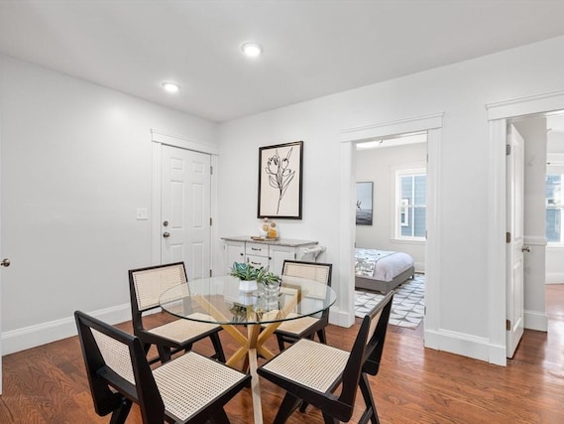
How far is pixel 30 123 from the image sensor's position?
9.09 feet

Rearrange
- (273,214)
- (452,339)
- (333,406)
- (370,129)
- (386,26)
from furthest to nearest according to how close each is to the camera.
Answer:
1. (273,214)
2. (370,129)
3. (452,339)
4. (386,26)
5. (333,406)

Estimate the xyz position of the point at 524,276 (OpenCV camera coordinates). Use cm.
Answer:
(256, 68, 306)

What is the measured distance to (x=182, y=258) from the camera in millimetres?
3992

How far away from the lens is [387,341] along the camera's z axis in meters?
2.84

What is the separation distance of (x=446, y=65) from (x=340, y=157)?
126cm

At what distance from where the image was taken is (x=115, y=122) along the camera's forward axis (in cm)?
335

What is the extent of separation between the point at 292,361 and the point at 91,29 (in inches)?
103

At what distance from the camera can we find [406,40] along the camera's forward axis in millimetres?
2238

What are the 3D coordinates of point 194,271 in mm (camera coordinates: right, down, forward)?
(-1175, 807, 4132)

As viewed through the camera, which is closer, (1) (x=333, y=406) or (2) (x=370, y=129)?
(1) (x=333, y=406)

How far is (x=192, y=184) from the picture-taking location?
4.13 metres

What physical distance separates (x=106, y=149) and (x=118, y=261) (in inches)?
48.0

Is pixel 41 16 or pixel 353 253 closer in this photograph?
pixel 41 16

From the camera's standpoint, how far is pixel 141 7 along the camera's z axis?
6.45ft

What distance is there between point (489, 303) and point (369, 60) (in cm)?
226

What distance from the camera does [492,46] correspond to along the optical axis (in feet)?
7.47

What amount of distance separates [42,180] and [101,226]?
2.21 ft

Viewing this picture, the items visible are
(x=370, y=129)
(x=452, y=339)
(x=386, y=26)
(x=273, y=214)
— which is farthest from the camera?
(x=273, y=214)

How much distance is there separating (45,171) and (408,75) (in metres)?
3.50

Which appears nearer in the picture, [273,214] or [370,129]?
[370,129]

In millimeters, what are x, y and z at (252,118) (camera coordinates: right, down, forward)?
(-395, -1261, 4089)

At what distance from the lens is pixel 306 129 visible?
11.6ft
